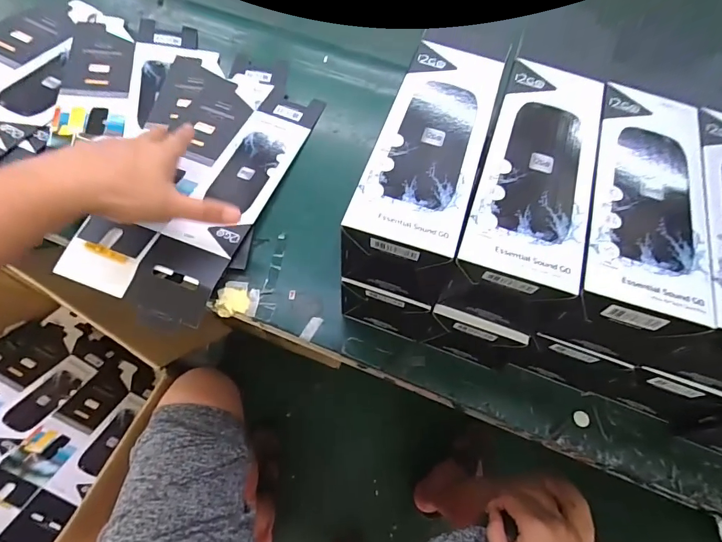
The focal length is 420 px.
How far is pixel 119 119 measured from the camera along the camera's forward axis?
0.480 m

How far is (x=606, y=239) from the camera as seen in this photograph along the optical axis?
0.870ft

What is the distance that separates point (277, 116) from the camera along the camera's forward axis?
51.2 cm

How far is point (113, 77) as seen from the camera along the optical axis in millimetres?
512

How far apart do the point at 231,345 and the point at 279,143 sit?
657mm

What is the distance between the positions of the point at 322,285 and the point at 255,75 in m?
0.322

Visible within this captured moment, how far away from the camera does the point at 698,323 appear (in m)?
0.241

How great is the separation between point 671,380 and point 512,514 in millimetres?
271

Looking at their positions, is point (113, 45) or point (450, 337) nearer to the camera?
point (450, 337)

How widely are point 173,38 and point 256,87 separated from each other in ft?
0.490

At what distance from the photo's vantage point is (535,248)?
10.27 inches

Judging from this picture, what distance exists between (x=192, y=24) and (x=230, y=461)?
61.5cm

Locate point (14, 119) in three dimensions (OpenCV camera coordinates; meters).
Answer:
(-0.374, -0.163, 0.451)

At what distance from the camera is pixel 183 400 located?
1.965 feet

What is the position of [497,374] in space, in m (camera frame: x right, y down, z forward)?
(0.118, 0.090, 0.362)

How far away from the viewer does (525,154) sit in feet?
0.978

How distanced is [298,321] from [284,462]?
745 mm

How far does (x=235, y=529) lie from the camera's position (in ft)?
1.700

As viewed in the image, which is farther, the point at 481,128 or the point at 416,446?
the point at 416,446

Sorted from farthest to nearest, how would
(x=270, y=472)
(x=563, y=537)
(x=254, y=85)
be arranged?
1. (x=270, y=472)
2. (x=254, y=85)
3. (x=563, y=537)

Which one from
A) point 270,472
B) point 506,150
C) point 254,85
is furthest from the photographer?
point 270,472

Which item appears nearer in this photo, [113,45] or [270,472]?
[113,45]

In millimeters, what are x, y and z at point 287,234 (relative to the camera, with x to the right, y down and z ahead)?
(-76, -38, 435)
